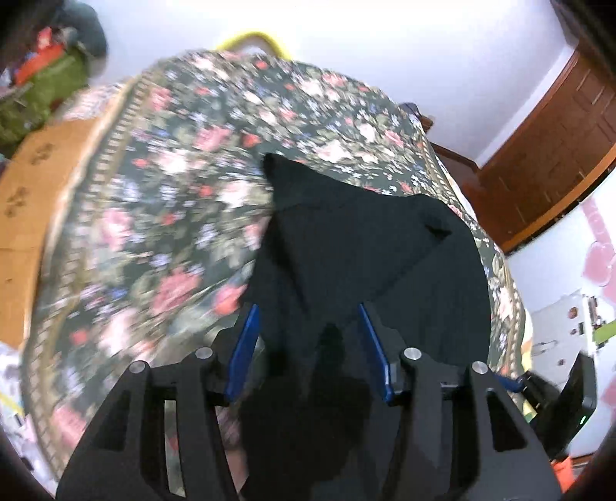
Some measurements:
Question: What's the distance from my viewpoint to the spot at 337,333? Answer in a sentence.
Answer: The distance from the camera to the spot at 337,333 is 0.166 m.

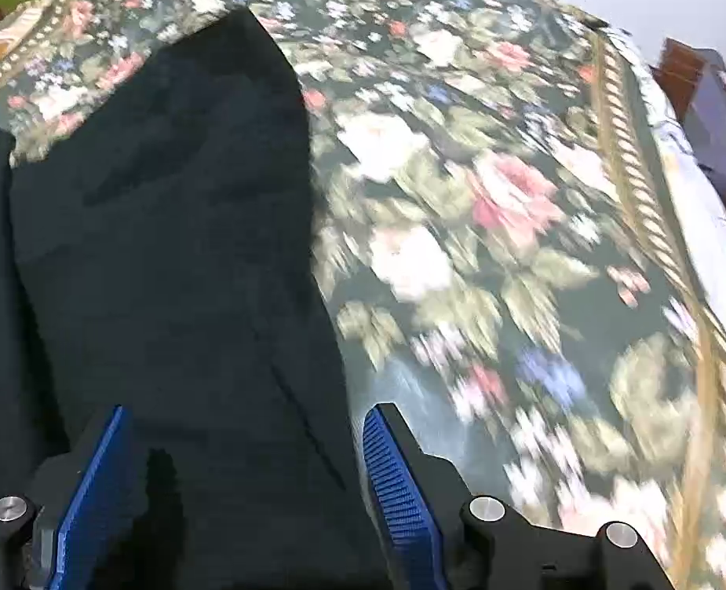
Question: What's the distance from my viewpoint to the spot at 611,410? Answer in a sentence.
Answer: The distance from the camera to the spot at 611,410 is 0.161 m.

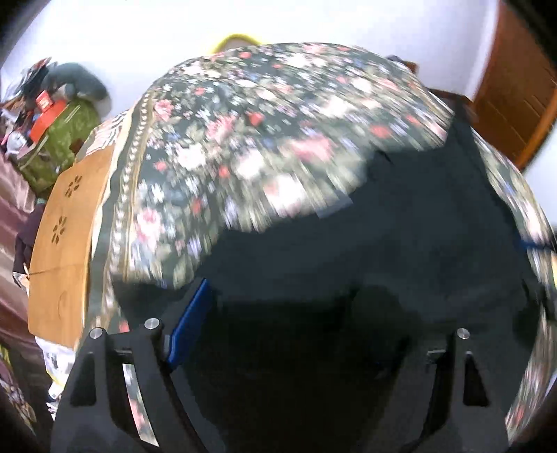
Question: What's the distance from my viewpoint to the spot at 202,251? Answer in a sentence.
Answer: The distance from the camera to the spot at 202,251 is 0.227 m.

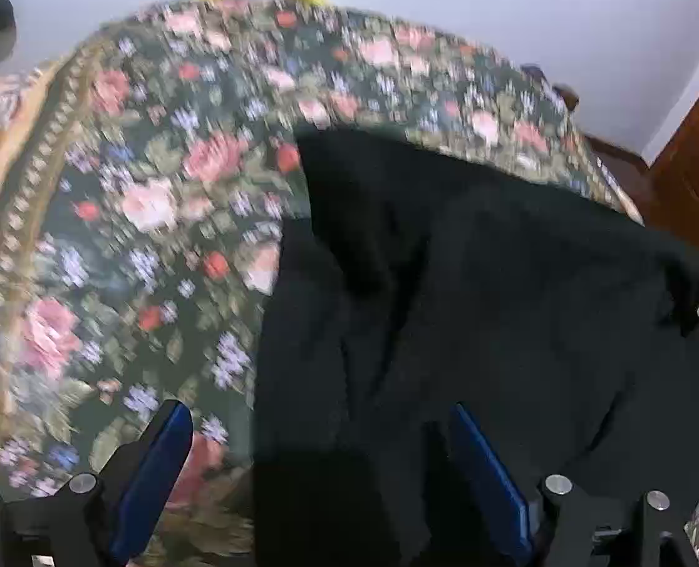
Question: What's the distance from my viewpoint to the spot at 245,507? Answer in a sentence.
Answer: The distance from the camera to the spot at 245,507 is 0.135 m.

